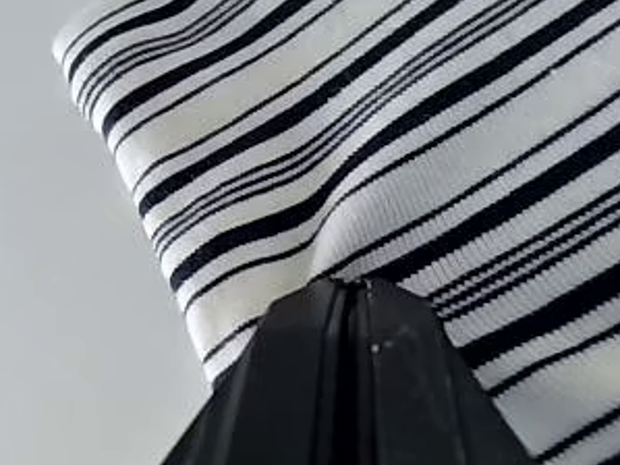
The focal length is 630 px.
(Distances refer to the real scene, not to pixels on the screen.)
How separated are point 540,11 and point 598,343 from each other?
5.5 cm

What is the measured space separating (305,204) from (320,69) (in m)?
0.026

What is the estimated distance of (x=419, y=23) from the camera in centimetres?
11.0

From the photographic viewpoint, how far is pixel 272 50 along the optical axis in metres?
0.119

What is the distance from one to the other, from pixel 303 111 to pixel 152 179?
0.098 feet

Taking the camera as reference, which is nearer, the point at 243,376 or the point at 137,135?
the point at 243,376

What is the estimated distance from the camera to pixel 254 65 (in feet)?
0.391

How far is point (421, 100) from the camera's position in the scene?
104 mm

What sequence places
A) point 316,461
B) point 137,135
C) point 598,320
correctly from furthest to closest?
point 137,135 → point 598,320 → point 316,461

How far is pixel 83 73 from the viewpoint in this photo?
0.134m

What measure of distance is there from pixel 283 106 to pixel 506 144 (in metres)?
0.041

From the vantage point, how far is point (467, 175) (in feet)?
0.317

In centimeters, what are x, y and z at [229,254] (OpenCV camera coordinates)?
(-1.3, 0.4, 10.7)

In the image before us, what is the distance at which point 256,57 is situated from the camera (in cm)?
12.0

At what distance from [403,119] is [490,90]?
0.58 inches

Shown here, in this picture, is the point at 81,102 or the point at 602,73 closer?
the point at 602,73

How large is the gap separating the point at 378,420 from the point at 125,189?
0.243 feet

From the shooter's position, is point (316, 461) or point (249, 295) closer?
point (316, 461)

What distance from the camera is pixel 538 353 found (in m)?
0.086

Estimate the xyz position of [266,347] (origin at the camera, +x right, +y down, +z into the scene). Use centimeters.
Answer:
(-0.5, 1.4, 7.6)

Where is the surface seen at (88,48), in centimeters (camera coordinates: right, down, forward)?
(-4.5, -3.7, 13.6)

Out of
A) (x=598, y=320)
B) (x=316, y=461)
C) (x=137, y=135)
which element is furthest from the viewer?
(x=137, y=135)

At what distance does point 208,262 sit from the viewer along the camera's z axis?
10.7cm
